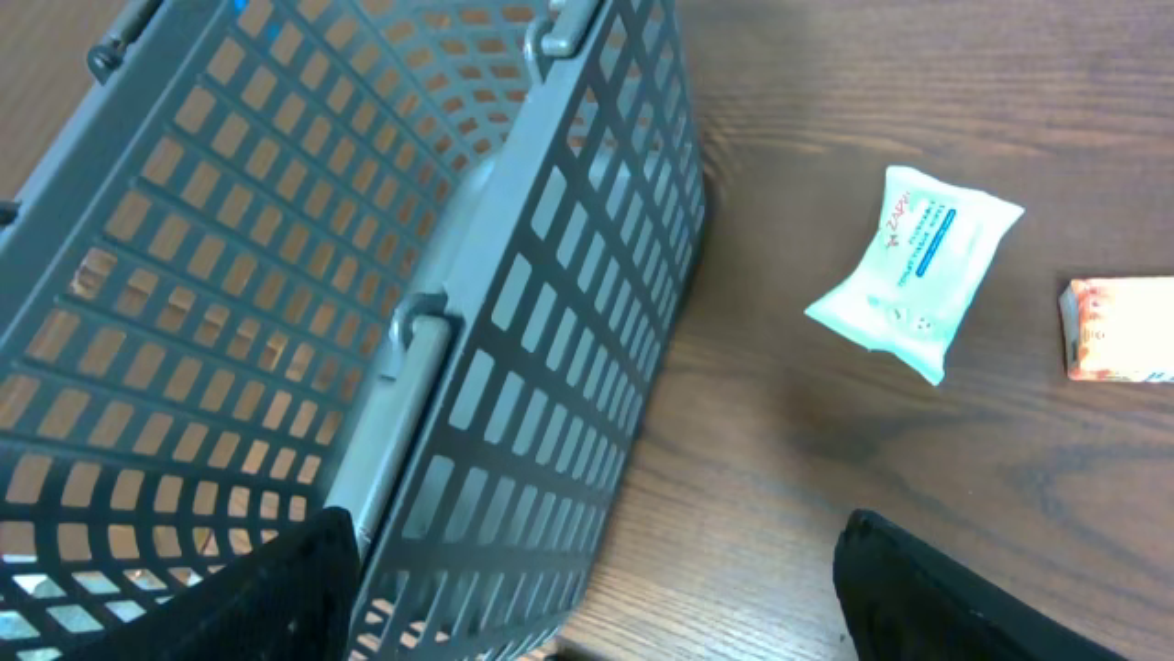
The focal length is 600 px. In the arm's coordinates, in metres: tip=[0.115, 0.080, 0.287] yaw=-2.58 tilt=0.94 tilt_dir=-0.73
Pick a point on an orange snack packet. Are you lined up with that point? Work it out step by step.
Orange snack packet: pixel (1114, 309)
Where the gripper would land if lowered vertically: (769, 591)
Error right in the picture ~ 0.199 m
Error up in the picture ~ 0.137 m
Picture right, in the arm's axes = (cos(yaw), sin(yaw)) = (cos(-2.58), sin(-2.58)) = (-0.846, -0.533)
Picture up, in the arm's axes = (-sin(yaw), cos(yaw)) = (0.533, -0.846)
Move = error right * picture right + error up * picture up = 0.199 * (-0.846, -0.533) + 0.137 * (0.533, -0.846) = (-0.095, -0.222) m
Target = tip + move = (0.115, 0.080) + (-0.095, -0.222) = (0.020, -0.142) m
Length of the move = sqrt((-0.095)**2 + (-0.222)**2) = 0.241 m
Lined up (within 0.02 m)? 0.241 >= 0.02, so no
